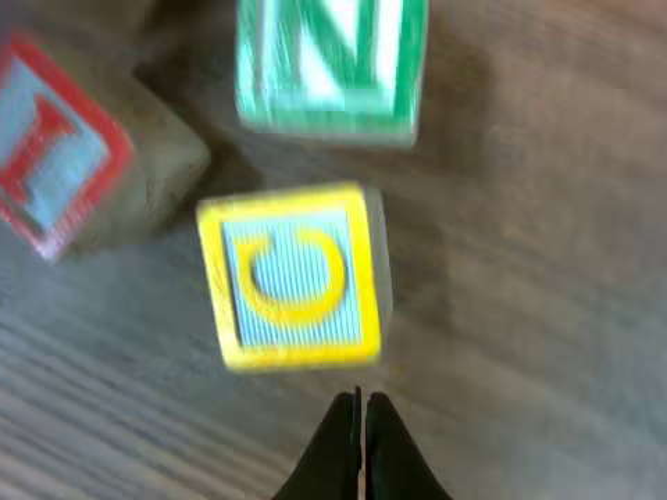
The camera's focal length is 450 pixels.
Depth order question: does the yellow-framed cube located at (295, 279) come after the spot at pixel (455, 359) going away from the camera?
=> No.
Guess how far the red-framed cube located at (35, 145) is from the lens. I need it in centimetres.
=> 8.4 centimetres.
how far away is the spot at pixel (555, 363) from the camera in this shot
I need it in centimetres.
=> 10.0 centimetres.
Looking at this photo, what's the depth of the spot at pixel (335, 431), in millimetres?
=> 74 millimetres.
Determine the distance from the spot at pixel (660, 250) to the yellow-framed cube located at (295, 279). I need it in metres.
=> 0.078 metres.
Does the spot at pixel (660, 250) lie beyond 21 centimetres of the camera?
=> No.
